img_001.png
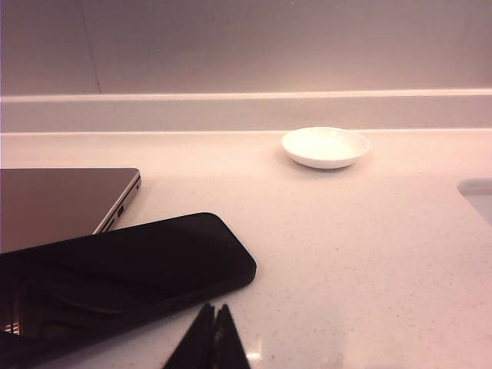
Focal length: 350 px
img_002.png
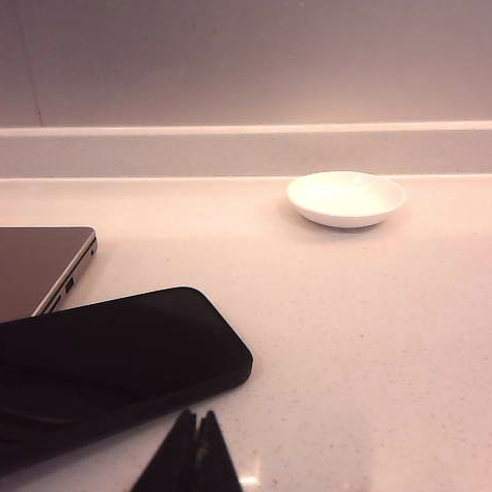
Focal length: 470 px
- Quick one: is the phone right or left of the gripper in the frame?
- left
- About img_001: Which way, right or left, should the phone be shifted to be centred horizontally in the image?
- right
